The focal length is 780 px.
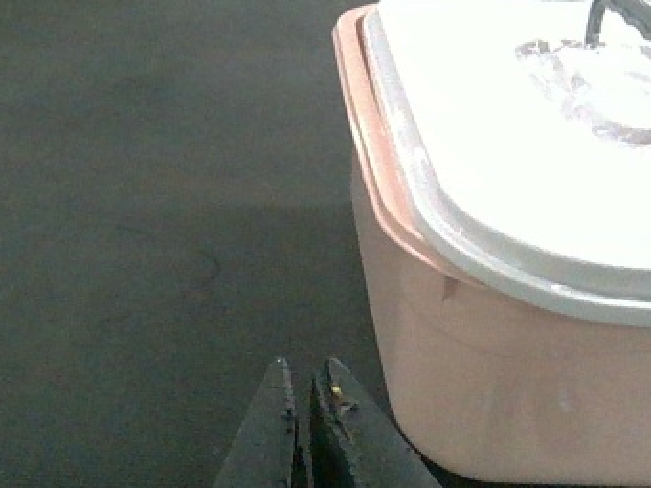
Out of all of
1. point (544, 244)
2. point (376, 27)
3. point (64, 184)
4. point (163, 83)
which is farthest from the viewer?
point (163, 83)

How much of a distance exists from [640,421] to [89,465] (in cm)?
25.1

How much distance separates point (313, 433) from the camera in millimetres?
93

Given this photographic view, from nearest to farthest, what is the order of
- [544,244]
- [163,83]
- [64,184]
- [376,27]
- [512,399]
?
[544,244]
[512,399]
[376,27]
[64,184]
[163,83]

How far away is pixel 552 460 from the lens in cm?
35.1

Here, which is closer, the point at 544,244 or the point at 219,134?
the point at 544,244

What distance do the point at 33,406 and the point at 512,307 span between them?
253 millimetres

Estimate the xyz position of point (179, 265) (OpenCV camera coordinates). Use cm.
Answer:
(-9.9, 1.4, 51.2)

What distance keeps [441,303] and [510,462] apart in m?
0.090

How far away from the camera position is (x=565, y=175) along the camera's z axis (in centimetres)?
30.8

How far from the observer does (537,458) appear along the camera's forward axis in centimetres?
35.0

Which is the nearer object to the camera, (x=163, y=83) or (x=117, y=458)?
(x=117, y=458)

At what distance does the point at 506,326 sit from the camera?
302mm

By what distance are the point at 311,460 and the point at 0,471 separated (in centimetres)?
32.6

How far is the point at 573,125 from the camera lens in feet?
1.151

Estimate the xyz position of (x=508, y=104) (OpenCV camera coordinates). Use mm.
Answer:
(83, -65, 363)

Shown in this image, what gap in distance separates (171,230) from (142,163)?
0.383ft

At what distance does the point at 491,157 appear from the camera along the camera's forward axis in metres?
0.313

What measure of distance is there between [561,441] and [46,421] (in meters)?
0.248

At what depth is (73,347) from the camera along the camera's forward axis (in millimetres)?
437

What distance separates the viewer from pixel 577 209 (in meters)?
0.285

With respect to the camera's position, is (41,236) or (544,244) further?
(41,236)

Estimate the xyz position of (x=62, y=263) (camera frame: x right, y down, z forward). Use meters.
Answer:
(-0.178, 0.013, 0.505)
